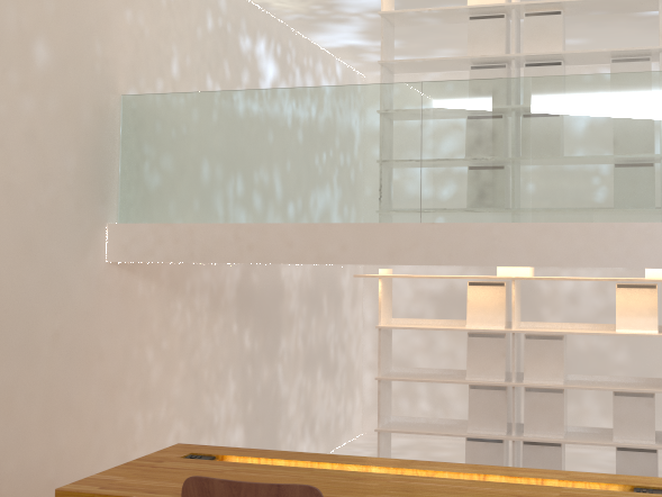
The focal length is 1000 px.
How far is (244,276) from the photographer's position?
772 cm

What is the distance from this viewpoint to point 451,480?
118 inches

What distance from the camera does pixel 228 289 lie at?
24.4 feet

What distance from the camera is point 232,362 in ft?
24.7

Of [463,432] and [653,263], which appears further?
[463,432]

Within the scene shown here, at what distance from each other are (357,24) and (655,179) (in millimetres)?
4120

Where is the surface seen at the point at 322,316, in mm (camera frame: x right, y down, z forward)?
(-85, 643, 9525)

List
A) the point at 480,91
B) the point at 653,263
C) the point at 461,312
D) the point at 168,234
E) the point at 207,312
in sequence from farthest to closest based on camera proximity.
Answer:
the point at 461,312, the point at 207,312, the point at 168,234, the point at 480,91, the point at 653,263

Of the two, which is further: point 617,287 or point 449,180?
point 617,287

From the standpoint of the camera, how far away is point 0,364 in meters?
4.87

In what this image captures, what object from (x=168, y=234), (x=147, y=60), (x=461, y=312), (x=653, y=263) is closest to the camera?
(x=653, y=263)

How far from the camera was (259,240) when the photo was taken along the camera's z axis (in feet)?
18.0

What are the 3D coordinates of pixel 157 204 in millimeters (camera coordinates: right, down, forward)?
(-1007, -260, 5806)

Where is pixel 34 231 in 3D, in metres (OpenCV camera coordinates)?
(-1.51, -0.09, 5.11)

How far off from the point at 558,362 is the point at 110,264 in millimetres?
2790

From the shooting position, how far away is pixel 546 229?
5008 millimetres

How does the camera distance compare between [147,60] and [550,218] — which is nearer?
[550,218]

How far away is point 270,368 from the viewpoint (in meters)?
8.26

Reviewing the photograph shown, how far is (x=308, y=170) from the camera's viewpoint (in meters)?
5.52

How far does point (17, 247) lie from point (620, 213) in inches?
119

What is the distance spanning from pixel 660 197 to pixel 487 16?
205 centimetres

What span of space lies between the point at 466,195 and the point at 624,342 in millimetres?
5396

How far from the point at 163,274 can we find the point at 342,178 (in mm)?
1611
